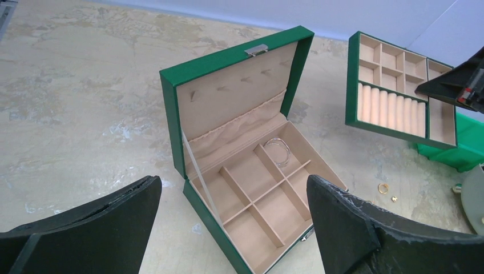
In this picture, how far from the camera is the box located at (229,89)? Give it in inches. roughly 13.0 inches
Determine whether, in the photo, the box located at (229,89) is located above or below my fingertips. above
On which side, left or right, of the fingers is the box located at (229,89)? left
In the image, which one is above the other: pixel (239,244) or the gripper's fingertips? the gripper's fingertips
